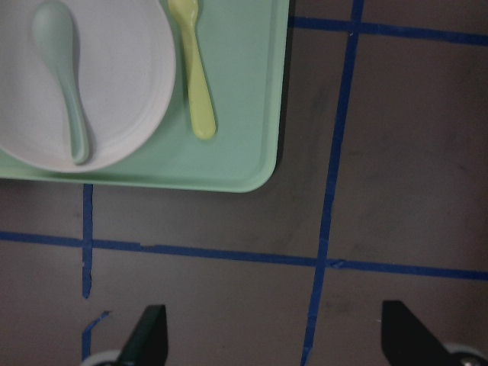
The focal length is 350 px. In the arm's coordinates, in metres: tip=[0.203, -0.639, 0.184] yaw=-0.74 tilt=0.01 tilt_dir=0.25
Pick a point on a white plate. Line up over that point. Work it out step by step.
White plate: pixel (126, 68)
Spot straight below the gripper: (257, 222)
Offset right in the image ≈ -0.119 m
Offset up in the image ≈ 0.151 m
Image right, in the arm's axes = (cos(yaw), sin(yaw)) = (cos(-0.74), sin(-0.74)) = (0.738, -0.674)
Image up, in the arm's axes = (-sin(yaw), cos(yaw)) = (0.674, 0.738)
Move = offset right × image right + offset up × image up = -0.119 × (0.738, -0.674) + 0.151 × (0.674, 0.738) = (0.014, 0.192) m
Target = tip + move = (0.203, -0.639) + (0.014, 0.192) = (0.217, -0.447) m
Distance to move = √(0.014² + 0.192²) = 0.193 m
Lined up before the move (within 0.02 m)? 0.193 ≥ 0.02, so no
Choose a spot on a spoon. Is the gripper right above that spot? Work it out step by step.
Spoon: pixel (53, 30)
Spot straight below the gripper: (257, 222)
Offset right in the image ≈ -0.180 m
Offset up in the image ≈ 0.184 m
Image right, in the arm's axes = (cos(yaw), sin(yaw)) = (cos(-0.74), sin(-0.74)) = (0.738, -0.674)
Image up, in the arm's axes = (-sin(yaw), cos(yaw)) = (0.674, 0.738)
Move = offset right × image right + offset up × image up = -0.180 × (0.738, -0.674) + 0.184 × (0.674, 0.738) = (-0.009, 0.257) m
Target = tip + move = (0.203, -0.639) + (-0.009, 0.257) = (0.194, -0.382) m
Distance to move = √((-0.009)² + 0.257²) = 0.257 m
Lined up (within 0.02 m)? 0.257 ≥ 0.02, so no
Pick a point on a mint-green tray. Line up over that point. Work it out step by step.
Mint-green tray: pixel (241, 32)
Spot straight below the gripper: (257, 222)
Offset right in the image ≈ -0.012 m
Offset up in the image ≈ 0.181 m
Image right, in the arm's axes = (cos(yaw), sin(yaw)) = (cos(-0.74), sin(-0.74)) = (0.738, -0.674)
Image up, in the arm's axes = (-sin(yaw), cos(yaw)) = (0.674, 0.738)
Move = offset right × image right + offset up × image up = -0.012 × (0.738, -0.674) + 0.181 × (0.674, 0.738) = (0.113, 0.142) m
Target = tip + move = (0.203, -0.639) + (0.113, 0.142) = (0.316, -0.497) m
Distance to move = √(0.113² + 0.142²) = 0.181 m
Lined up before the move (within 0.02 m)? 0.181 ≥ 0.02, so no
